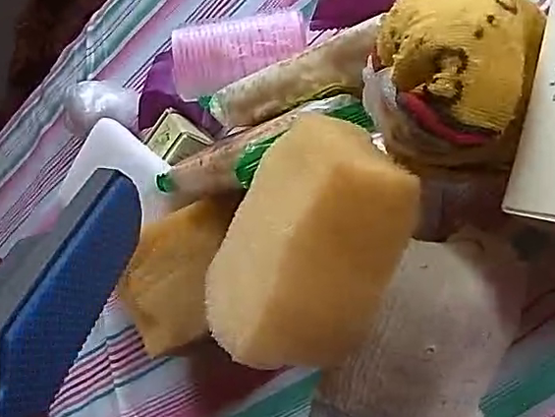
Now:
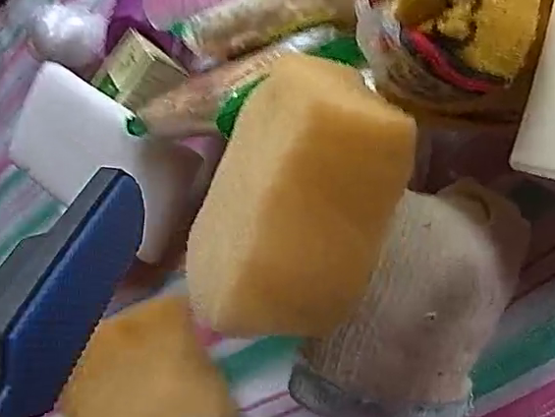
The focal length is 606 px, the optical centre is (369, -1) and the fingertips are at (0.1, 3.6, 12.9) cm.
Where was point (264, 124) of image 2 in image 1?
[281, 175]
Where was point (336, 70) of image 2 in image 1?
[345, 127]
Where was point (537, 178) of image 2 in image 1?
[531, 221]
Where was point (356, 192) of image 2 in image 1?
[361, 234]
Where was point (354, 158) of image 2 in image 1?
[360, 204]
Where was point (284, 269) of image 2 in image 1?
[297, 307]
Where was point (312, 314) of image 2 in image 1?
[322, 346]
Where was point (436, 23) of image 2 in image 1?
[427, 85]
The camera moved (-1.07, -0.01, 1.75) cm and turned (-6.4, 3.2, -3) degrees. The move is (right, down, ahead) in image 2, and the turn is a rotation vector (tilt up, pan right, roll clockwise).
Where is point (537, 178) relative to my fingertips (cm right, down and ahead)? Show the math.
Same point in image 1: (531, 221)
Lens distortion: significant, but it mostly cancels in the depth
Corrected for the turn = (531, 221) rotated by (6.4, -3.2, 3) degrees = (481, 152)
Parallax in x = 481 - 537 = -56 px
Pixels from centre = 481 - 369 = 112 px
Depth = (focal length * move right - pixels from centre * move ahead) / parallax = (606 * (-1.07) - 112 * 1.75) / (-56) = (-648.42 - 196) / (-56) = -844.42 / (-56) = 15.1 cm
Right of the camera ≈ 4.4 cm
Down from the camera ≈ 4.7 cm
Offset = (right, down, depth) - fingertips = (4.4, 4.7, 15.1) - (0.1, 3.6, 12.9) = (4.3, 1.1, 2.2) cm
Between the fingers? no
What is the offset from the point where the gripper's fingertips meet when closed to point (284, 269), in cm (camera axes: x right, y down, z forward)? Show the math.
Same point in image 1: (297, 307)
Lens distortion: too large to triangulate
Depth by eye ≈ 12.9 cm
Right of the camera ≈ -2.0 cm
Down from the camera ≈ 6.2 cm
Offset = (right, down, depth) - fingertips = (-2.0, 6.2, 12.9) - (0.1, 3.6, 12.9) = (-2.1, 2.6, 0.0) cm
Between the fingers? no
